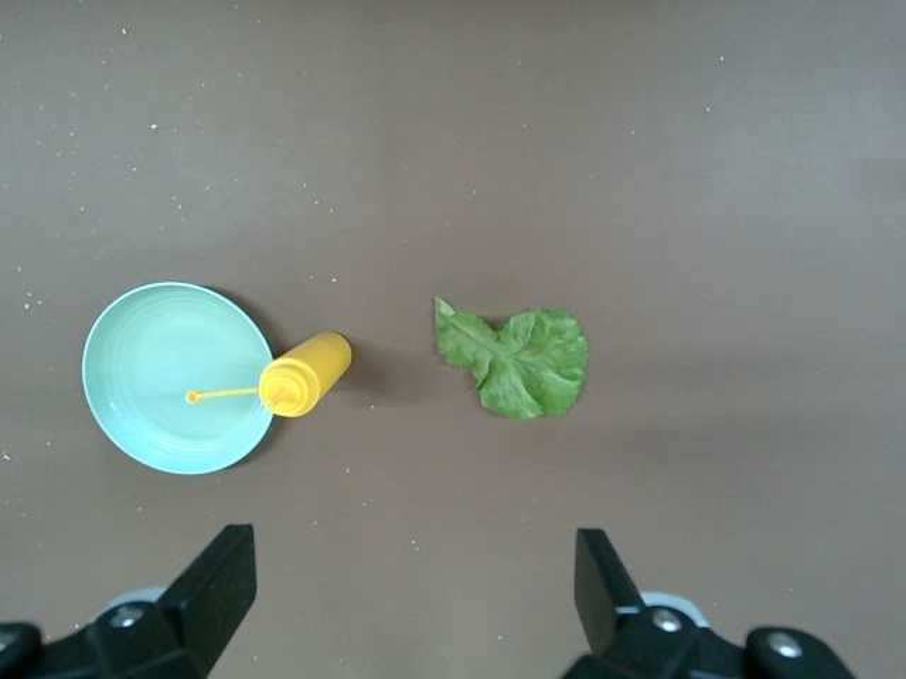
forward gap from the gripper tips along the approach axis to the leaf:
0.39 m
the yellow squeeze bottle left-right relation to gripper:
Left
sideways move to the leaf:
Right 0.09 m
